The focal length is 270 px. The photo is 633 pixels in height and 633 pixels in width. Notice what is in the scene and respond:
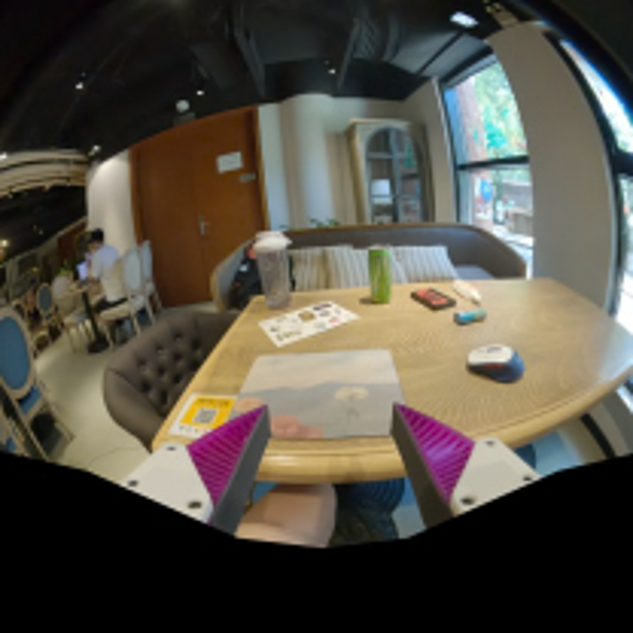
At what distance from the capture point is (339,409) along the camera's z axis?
372 millimetres

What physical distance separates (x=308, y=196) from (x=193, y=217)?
4.913ft

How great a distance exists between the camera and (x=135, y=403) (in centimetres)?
53.3

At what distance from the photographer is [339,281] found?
4.625 feet

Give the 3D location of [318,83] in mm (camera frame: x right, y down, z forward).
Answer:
(-4, -2710, 2194)

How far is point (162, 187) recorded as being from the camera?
274.8 centimetres

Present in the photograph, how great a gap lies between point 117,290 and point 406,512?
286.9 centimetres

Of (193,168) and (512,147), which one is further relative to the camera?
(193,168)

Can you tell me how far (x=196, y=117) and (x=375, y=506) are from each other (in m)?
3.972

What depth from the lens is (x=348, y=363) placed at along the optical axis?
47.5cm

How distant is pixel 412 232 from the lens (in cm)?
160.5

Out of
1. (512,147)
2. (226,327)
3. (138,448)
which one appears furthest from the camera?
(512,147)

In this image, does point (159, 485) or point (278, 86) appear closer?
point (159, 485)

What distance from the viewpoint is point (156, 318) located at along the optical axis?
9.853ft

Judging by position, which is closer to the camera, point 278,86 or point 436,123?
point 436,123

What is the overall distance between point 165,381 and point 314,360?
0.596 metres

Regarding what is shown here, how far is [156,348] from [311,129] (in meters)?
2.845

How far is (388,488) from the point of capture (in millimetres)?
795

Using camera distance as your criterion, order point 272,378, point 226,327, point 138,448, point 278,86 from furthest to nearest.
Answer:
1. point 278,86
2. point 138,448
3. point 226,327
4. point 272,378

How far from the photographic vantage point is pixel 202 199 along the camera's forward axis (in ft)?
9.463

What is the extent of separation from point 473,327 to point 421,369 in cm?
21.0

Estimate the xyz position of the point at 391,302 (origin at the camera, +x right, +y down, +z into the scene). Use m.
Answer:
(0.204, -0.037, 0.710)

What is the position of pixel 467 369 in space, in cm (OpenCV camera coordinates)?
(26.0, 9.5, 40.2)
